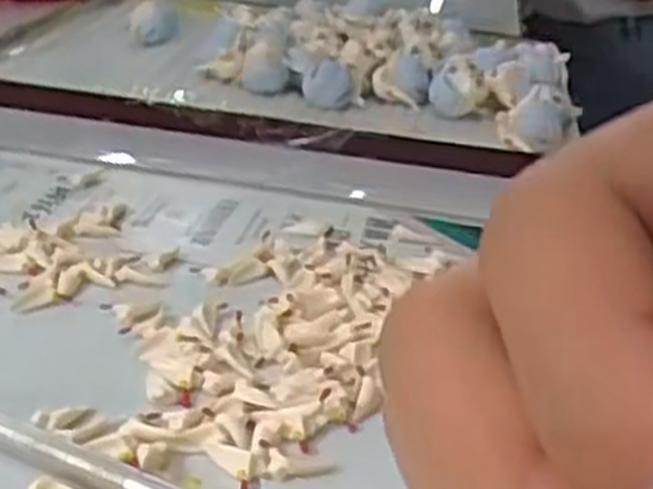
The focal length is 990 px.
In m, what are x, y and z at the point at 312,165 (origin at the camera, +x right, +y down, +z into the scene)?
(-0.006, -0.034, 0.429)

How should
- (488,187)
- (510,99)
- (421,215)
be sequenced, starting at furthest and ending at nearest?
(510,99) → (488,187) → (421,215)

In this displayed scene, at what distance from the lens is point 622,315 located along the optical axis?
0.087 meters

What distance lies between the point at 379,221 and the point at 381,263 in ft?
0.144

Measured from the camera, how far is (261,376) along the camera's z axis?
0.272 metres

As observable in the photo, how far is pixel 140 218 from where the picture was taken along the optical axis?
366mm

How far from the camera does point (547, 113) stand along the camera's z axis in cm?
44.9

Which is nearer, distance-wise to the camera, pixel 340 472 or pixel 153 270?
pixel 340 472

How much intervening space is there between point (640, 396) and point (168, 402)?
187 millimetres

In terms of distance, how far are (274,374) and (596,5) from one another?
1.134 meters

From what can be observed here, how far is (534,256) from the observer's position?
102mm

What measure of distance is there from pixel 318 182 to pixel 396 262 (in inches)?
3.41

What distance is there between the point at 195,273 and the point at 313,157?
0.418 ft

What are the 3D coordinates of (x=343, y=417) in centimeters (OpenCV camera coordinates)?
(0.4, 4.5, 25.8)

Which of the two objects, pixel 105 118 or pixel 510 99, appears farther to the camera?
pixel 510 99

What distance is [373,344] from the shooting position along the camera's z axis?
0.937 feet

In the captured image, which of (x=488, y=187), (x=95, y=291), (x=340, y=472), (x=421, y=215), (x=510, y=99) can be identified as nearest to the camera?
(x=340, y=472)

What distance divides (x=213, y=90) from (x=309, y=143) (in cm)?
9.5

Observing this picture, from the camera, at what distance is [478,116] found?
486 millimetres

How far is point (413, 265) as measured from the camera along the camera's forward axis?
34.0 cm

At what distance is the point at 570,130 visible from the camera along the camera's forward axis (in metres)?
0.475

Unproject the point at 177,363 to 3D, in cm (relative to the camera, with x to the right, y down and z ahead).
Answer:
(-4.1, 3.2, 26.8)

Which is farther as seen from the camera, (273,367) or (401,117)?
(401,117)
